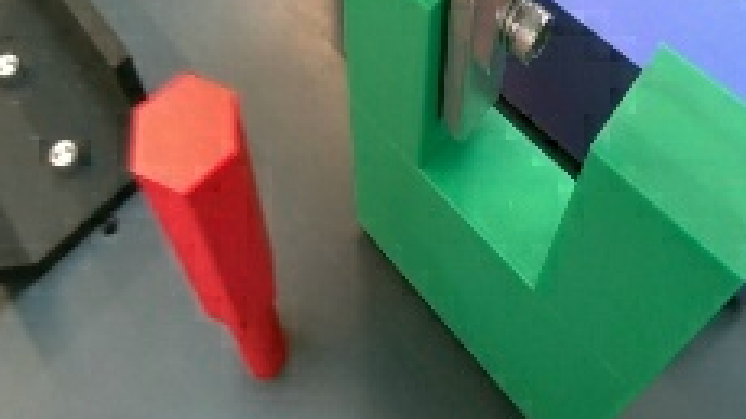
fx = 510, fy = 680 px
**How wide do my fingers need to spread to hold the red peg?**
0.8 inches.

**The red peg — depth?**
3.8 inches.

